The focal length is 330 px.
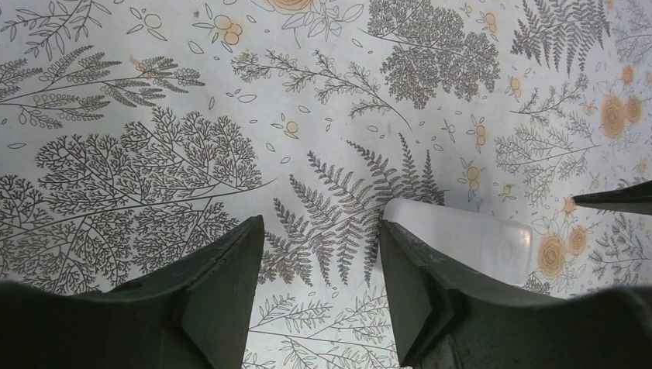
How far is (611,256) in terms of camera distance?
35.1cm

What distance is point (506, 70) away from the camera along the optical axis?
288 mm

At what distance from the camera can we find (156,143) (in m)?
0.181

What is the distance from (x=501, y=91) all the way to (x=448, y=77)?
2.33 inches

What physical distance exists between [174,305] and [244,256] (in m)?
0.051

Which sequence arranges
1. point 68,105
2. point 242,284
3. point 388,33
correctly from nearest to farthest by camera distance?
point 242,284 → point 68,105 → point 388,33

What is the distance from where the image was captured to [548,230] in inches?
12.19

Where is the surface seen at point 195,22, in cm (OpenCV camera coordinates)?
(-7.4, -9.2, 18.8)

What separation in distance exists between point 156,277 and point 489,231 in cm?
24.0

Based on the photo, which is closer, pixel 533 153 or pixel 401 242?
pixel 401 242

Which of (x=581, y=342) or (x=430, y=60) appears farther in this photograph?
(x=430, y=60)

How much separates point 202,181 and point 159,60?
0.228 ft

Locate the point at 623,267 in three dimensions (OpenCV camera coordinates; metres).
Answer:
(0.327, 0.092, 0.360)

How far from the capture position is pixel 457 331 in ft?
0.211

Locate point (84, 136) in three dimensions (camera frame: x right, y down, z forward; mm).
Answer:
(-122, -24, 168)

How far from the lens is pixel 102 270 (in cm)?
17.0

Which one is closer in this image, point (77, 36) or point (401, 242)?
point (401, 242)

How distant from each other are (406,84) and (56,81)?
21.0cm

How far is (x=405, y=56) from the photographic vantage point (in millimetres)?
245

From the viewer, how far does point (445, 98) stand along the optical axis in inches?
10.23

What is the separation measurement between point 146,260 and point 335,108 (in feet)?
0.473

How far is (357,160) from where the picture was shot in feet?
0.750

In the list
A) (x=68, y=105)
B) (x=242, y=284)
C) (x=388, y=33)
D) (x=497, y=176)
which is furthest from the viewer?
(x=497, y=176)
